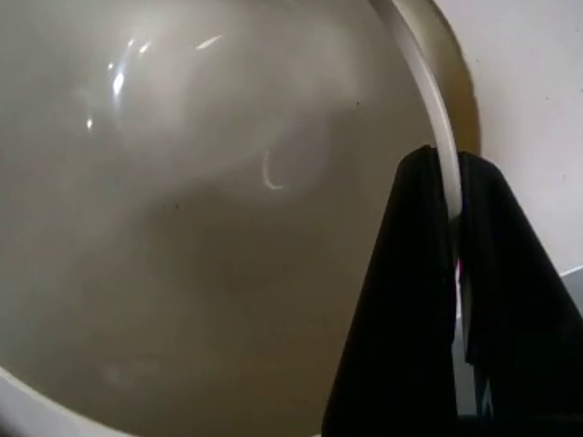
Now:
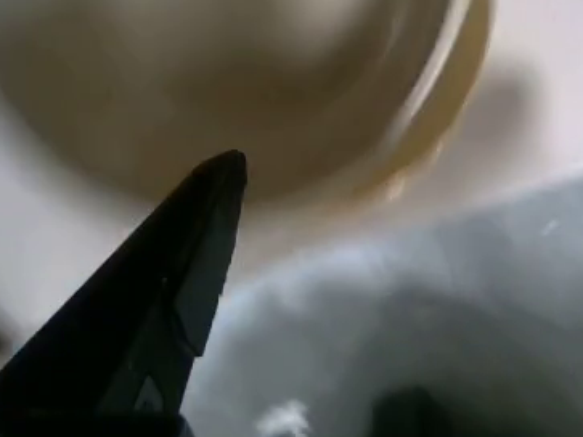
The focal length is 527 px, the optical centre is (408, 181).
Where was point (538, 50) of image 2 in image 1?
[537, 138]
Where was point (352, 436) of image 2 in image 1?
out of view
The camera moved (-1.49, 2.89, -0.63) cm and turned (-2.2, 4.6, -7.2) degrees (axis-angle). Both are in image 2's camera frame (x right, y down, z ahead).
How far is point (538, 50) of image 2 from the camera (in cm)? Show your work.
Match in image 1: (537, 138)
Lens distortion: small
With the camera's turn undone = (537, 138) rotated by (2.2, -4.6, 7.2) degrees = (499, 132)
Disparity in y = 132 - 50 = 82 px
Pixels from centre = 132 - 181 = -49 px
Depth = (focal length · move down - pixels from centre · move ahead) / disparity = (527 · 2.89 - (-49) · (-0.63)) / 82 = (1523.03 - 30.87) / 82 = 1492.16 / 82 = 18.2 cm
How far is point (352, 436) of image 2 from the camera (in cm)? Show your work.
Match in image 1: out of view, so can't triangulate
Estimated depth ≈ 63.9 cm
